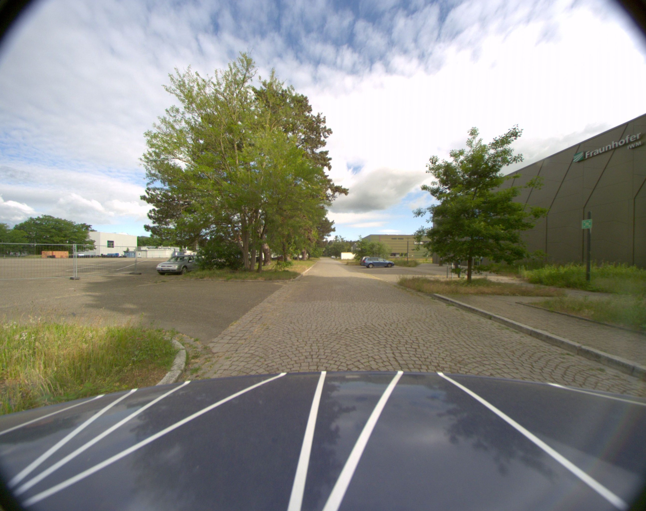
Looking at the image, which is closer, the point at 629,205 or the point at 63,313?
the point at 63,313

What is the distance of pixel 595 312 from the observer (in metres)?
5.59

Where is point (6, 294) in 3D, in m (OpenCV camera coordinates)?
(-12.43, 1.42, 8.86)

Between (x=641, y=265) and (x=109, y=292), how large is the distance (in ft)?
94.5

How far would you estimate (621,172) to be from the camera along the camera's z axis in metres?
14.7

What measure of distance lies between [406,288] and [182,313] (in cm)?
1001

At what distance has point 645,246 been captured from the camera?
1359cm

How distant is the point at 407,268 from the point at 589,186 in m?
16.4

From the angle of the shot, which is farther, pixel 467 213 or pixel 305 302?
pixel 467 213

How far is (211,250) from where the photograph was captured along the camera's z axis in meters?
14.9

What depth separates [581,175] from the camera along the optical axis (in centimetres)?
1705

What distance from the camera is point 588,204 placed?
16.6 metres

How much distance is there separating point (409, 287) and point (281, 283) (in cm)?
726

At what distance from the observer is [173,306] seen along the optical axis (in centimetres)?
724

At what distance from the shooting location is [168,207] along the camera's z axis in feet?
61.7

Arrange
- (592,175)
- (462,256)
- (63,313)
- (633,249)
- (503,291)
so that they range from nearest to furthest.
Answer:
(63,313) < (503,291) < (462,256) < (633,249) < (592,175)

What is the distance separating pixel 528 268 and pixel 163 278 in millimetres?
26320

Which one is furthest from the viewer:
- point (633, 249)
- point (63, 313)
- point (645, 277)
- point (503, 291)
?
point (633, 249)

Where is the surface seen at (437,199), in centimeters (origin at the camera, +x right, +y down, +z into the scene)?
(507, -261, 1012)

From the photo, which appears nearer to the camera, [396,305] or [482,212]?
[396,305]

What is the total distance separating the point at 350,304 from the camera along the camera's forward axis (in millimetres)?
7714

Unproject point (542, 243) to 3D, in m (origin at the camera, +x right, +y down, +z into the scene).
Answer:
(19.28, -1.24, 20.04)

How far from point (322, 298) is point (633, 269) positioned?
17.2m
